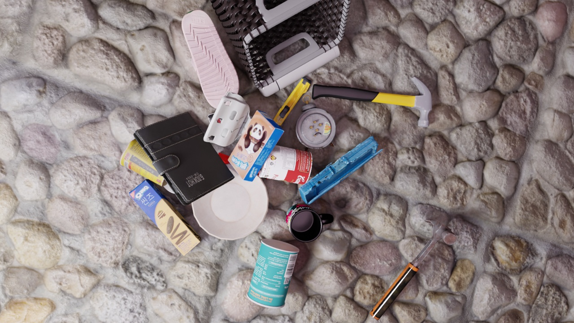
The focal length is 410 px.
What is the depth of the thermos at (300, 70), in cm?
104.6
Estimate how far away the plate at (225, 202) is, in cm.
103.1
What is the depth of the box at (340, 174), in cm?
104.4
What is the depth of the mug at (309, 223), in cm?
104.4
